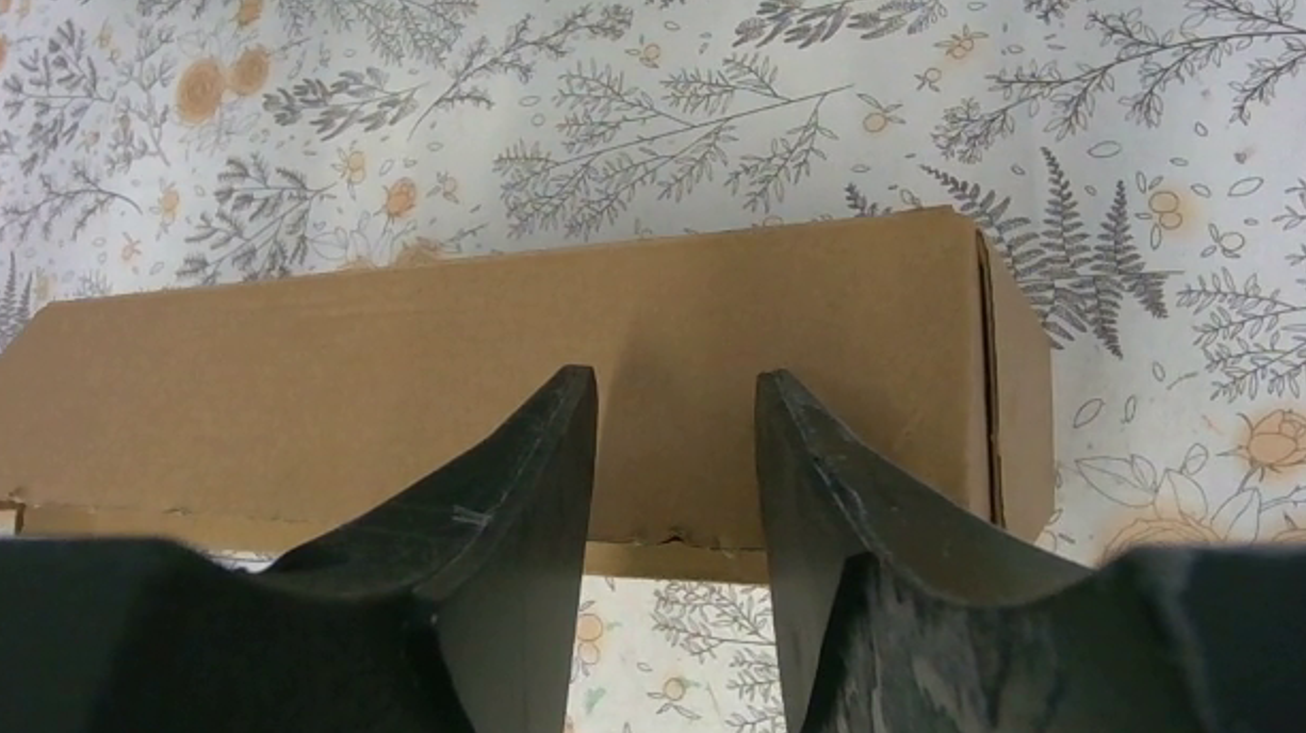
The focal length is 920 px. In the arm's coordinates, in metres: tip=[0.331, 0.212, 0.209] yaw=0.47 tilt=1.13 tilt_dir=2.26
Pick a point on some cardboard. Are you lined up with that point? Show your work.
Cardboard: at (216, 416)
Where the gripper would land if it went straight down: (693, 395)
Gap right in the image ≈ -0.118 m
Gap up in the image ≈ -0.001 m
Image right, in the arm's axes = (cos(yaw), sin(yaw)) = (cos(0.47), sin(0.47)) = (0.892, 0.453)
Image up, in the arm's axes = (-sin(yaw), cos(yaw)) = (-0.453, 0.892)
Move = gap right * image right + gap up * image up = -0.118 * (0.892, 0.453) + (-0.001) * (-0.453, 0.892) = (-0.105, -0.054) m
Goal = tip + move = (0.331, 0.212) + (-0.105, -0.054) = (0.226, 0.158) m
Length of the move = sqrt((-0.105)^2 + (-0.054)^2) = 0.118 m
Lined up (within 0.02 m)? 0.118 >= 0.02, so no
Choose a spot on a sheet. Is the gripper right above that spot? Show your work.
Sheet: at (1132, 3)
Where the gripper would land if it went straight down: (693, 395)
Gap right in the image ≈ 0.084 m
Gap up in the image ≈ 0.149 m
Image right, in the arm's axes = (cos(yaw), sin(yaw)) = (cos(0.47), sin(0.47)) = (0.892, 0.453)
Image up, in the arm's axes = (-sin(yaw), cos(yaw)) = (-0.453, 0.892)
Move = gap right * image right + gap up * image up = 0.084 * (0.892, 0.453) + 0.149 * (-0.453, 0.892) = (0.007, 0.171) m
Goal = tip + move = (0.331, 0.212) + (0.007, 0.171) = (0.338, 0.383) m
Length of the move = sqrt(0.007^2 + 0.171^2) = 0.171 m
Lined up (within 0.02 m)? 0.171 >= 0.02, so no
